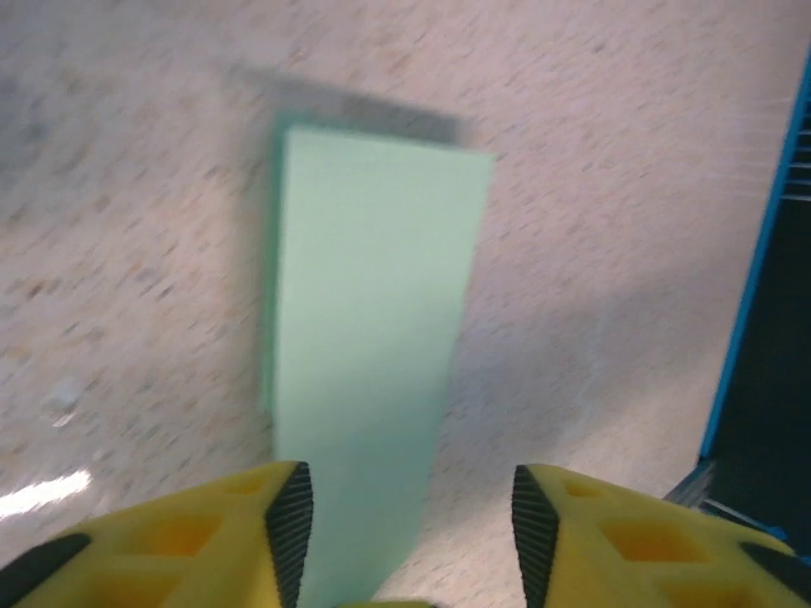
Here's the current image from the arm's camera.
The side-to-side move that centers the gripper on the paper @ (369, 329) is 2 centimeters left.
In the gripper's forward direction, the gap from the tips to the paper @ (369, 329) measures 10 centimeters.
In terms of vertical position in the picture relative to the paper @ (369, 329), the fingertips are further down.
